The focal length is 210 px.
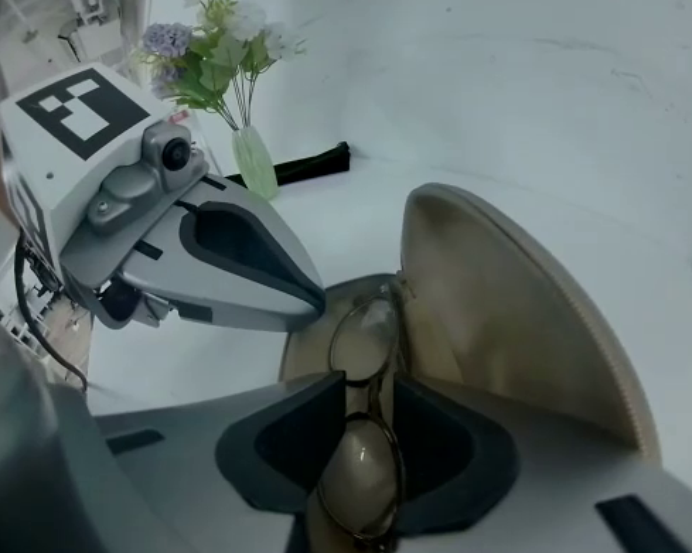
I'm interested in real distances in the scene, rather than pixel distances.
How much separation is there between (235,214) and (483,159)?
0.348 meters

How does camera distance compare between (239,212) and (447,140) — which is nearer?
(239,212)

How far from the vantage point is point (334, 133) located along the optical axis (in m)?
0.444

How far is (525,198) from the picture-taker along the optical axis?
23.6 cm

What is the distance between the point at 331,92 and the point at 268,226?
16.79 inches

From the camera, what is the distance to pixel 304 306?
116mm

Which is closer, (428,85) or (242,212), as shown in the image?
(242,212)

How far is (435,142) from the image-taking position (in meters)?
0.307

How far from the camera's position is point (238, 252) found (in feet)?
0.439

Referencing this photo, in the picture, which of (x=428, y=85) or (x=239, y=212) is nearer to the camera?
(x=239, y=212)

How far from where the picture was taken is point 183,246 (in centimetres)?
9.4

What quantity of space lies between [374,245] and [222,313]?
18.8 centimetres

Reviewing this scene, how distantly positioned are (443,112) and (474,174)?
4.47 inches

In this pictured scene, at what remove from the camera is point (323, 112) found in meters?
0.423

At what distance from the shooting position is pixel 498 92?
18.9 centimetres

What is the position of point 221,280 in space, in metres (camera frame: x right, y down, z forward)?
(-0.060, 0.002, 0.097)

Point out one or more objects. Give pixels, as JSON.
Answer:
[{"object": "glasses", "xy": [355, 470]}]

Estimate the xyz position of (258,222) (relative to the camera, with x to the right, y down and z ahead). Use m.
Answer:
(-0.056, -0.034, 0.130)
